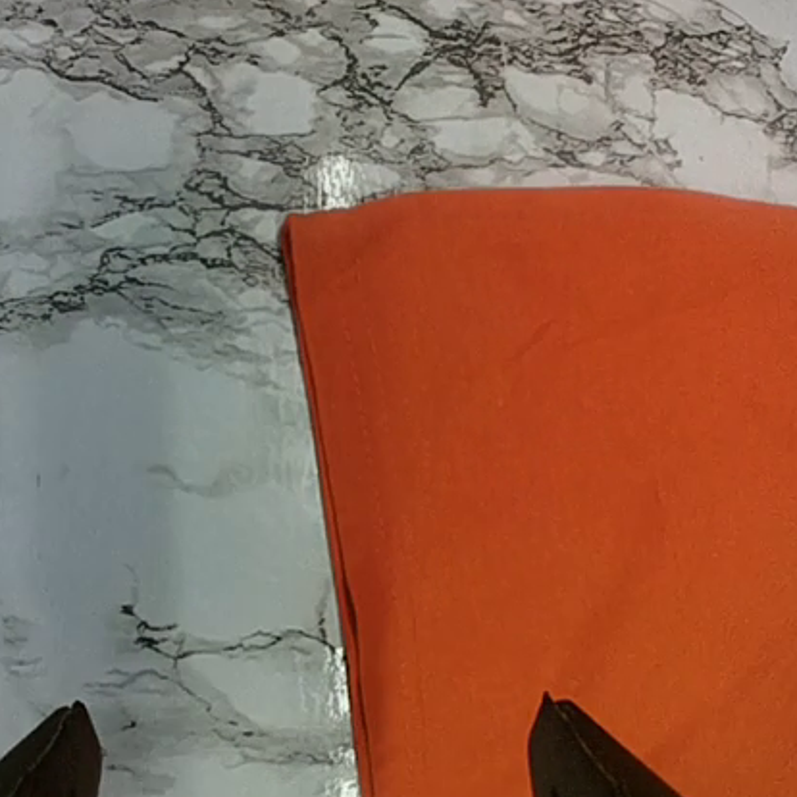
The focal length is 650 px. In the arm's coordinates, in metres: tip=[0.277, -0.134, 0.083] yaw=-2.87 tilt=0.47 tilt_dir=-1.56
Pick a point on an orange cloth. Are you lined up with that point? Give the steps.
Orange cloth: pixel (615, 412)
Spot straight below the gripper: (279, 611)
Error right in the image ≈ 0.102 m
Error up in the image ≈ 0.052 m
Image right, in the arm's axes = (cos(yaw), sin(yaw)) = (cos(-2.87), sin(-2.87)) = (-0.963, -0.268)
Image up, in the arm's axes = (-sin(yaw), cos(yaw)) = (0.268, -0.963)
Move = error right · image right + error up · image up = 0.102 · (-0.963, -0.268) + 0.052 · (0.268, -0.963) = (-0.084, -0.077) m
New position = tip + move = (0.277, -0.134) + (-0.084, -0.077) = (0.193, -0.211) m
Length of the move = √((-0.084)² + (-0.077)²) = 0.114 m
Lined up (within 0.02 m)? 0.114 ≥ 0.02, so no
